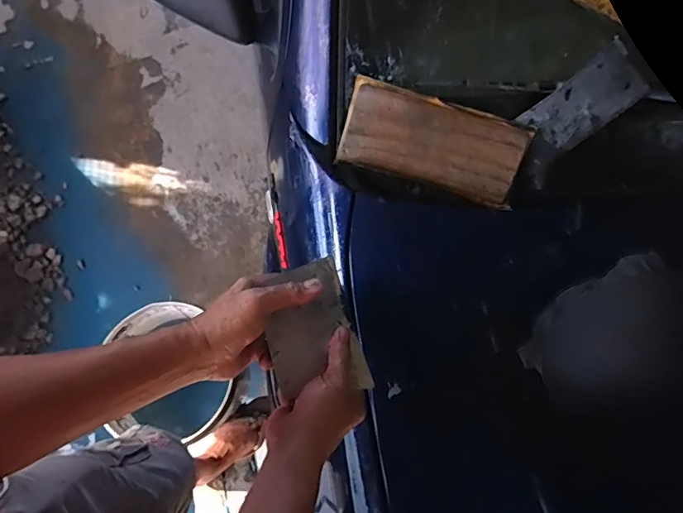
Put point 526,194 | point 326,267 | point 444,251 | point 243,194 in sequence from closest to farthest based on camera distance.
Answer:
point 326,267
point 444,251
point 526,194
point 243,194

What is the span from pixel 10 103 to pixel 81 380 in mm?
2472

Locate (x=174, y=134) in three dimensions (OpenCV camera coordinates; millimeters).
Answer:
(-771, -562, 2183)

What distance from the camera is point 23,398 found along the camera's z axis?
340 mm

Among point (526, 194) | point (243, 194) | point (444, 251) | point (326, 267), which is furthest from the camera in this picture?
point (243, 194)

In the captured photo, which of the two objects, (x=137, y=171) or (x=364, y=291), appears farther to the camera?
(x=137, y=171)

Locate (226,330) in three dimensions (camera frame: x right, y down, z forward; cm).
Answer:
(-10.2, 6.5, 41.9)

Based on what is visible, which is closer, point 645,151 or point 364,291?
point 364,291

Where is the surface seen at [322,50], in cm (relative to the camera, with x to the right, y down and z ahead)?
(-2.4, -26.1, 60.1)

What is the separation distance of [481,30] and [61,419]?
0.62 m

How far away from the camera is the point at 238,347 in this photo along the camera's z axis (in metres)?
0.44

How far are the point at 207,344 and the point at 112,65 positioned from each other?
7.670 feet

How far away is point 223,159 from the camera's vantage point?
2138 millimetres

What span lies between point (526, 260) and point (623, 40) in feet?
0.97

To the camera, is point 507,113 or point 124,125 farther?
point 124,125

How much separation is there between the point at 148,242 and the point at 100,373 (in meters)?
1.78

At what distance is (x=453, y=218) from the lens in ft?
1.93

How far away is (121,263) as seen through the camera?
2.03 meters

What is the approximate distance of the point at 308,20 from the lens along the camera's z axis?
596 mm

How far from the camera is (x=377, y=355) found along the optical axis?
569 millimetres

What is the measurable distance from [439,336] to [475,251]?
110 millimetres

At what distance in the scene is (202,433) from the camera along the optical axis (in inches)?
38.60

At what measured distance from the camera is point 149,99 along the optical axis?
2.23 m
